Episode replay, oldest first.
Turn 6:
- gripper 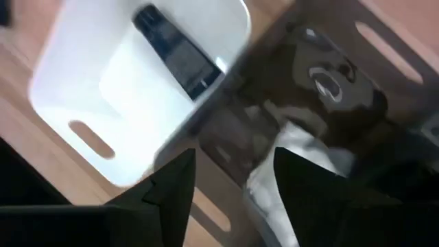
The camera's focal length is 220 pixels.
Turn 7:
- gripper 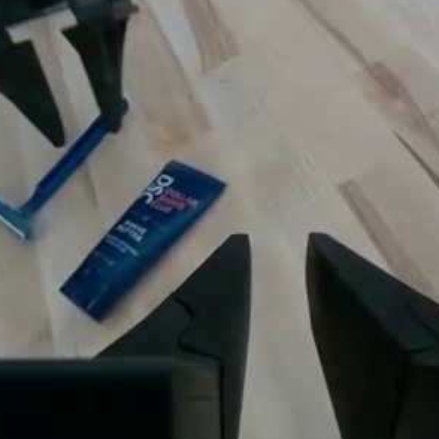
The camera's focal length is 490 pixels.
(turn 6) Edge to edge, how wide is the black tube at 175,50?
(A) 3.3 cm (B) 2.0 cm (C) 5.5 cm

A

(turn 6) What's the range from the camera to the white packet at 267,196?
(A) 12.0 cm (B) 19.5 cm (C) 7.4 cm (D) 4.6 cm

B

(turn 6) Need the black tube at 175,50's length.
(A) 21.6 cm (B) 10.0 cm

B

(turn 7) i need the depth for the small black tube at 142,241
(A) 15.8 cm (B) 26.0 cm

B

